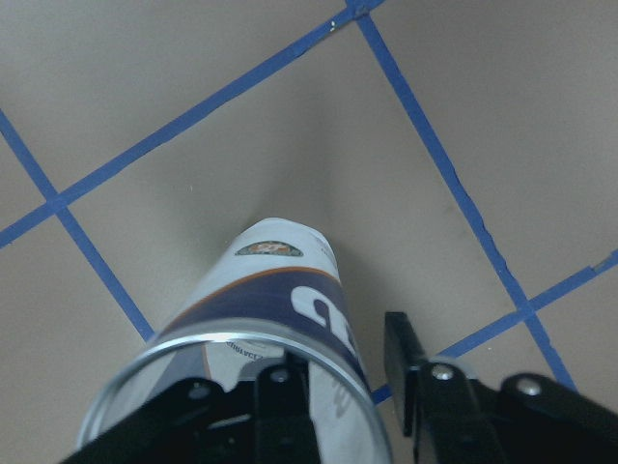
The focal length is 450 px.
Compute the depth of the spot at pixel (489, 115) in camera coordinates.
1: 30.6 cm
2: 5.4 cm
3: 9.6 cm
4: 17.2 cm
1
Compute the depth of the spot at pixel (8, 353) in camera coordinates.
1: 52.3 cm
2: 84.2 cm
3: 32.5 cm
4: 20.2 cm
3
Compute the depth of the spot at pixel (567, 142) in camera coordinates.
1: 56.7 cm
2: 30.9 cm
2
